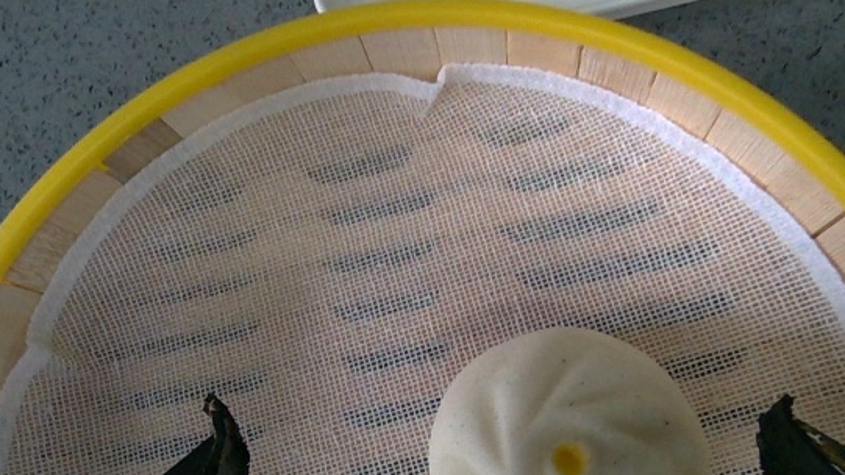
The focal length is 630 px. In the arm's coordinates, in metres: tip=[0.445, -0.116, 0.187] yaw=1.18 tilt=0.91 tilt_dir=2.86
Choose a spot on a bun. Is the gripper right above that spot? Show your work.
Bun: at (570, 469)
Where the gripper would land: (495, 452)
Gap right in the image ≈ 0.013 m
Gap up in the image ≈ -0.003 m
Image right, in the arm's axes = (cos(yaw), sin(yaw)) = (cos(1.18), sin(1.18)) = (0.381, 0.925)
Image up, in the arm's axes = (-sin(yaw), cos(yaw)) = (-0.925, 0.381)
Move = gap right × image right + gap up × image up = 0.013 × (0.381, 0.925) + (-0.003) × (-0.925, 0.381) = (0.008, 0.011) m
Goal = tip + move = (0.445, -0.116) + (0.008, 0.011) = (0.453, -0.105) m
Distance to move = √(0.008² + 0.011²) = 0.014 m
Lined up (within 0.02 m)? 0.014 < 0.02, so yes
